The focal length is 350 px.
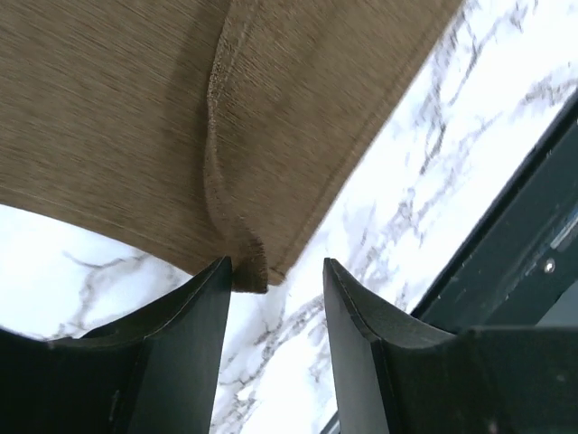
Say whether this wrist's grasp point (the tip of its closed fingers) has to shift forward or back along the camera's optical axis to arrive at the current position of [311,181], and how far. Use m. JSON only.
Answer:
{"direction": "forward", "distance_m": 0.043}

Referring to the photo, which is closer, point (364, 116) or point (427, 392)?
point (427, 392)

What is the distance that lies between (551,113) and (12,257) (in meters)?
0.31

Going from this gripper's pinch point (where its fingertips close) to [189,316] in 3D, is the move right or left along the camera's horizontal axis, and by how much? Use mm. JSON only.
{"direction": "left", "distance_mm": 20}

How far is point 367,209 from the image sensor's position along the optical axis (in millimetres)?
211

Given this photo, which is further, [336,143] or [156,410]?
[336,143]

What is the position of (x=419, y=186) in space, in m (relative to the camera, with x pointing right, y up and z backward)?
(0.078, 0.021, -0.215)

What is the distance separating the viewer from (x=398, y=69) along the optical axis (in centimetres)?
17.8

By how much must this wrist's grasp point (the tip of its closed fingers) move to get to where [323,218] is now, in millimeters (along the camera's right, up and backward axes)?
(25, 20, -56)

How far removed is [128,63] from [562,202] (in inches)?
11.62

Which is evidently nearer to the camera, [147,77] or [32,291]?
[147,77]

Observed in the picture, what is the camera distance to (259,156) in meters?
0.18

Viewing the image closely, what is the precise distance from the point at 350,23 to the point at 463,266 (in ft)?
0.61

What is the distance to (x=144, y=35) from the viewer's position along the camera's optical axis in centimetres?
14.1

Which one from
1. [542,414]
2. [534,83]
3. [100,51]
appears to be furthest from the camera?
[534,83]

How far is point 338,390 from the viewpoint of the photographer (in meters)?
0.11

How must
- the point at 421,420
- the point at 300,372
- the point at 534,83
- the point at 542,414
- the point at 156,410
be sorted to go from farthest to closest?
the point at 300,372
the point at 534,83
the point at 156,410
the point at 421,420
the point at 542,414

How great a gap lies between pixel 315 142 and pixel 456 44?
0.292 ft

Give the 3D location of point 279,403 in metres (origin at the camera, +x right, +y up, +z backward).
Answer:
(-0.009, -0.139, -0.269)

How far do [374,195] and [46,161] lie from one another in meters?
0.17

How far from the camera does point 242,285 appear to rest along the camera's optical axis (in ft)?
0.62

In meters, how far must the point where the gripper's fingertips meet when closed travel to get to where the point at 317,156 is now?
0.07

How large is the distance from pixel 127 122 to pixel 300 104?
79mm

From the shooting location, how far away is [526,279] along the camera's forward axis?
0.28 metres

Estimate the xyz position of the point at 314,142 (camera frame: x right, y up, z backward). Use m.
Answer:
(0.012, 0.041, -0.183)

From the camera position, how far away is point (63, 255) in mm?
171

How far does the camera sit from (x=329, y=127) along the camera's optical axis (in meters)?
0.18
